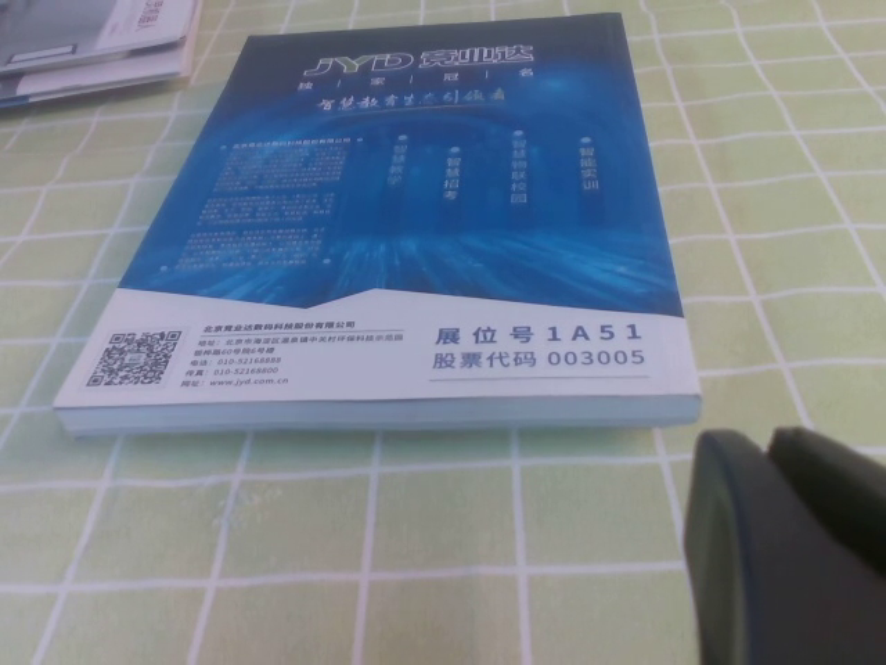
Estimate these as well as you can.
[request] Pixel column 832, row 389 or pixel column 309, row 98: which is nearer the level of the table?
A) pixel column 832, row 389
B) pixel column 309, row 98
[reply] A
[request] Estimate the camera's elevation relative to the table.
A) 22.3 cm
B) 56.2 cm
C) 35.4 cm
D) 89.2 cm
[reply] A
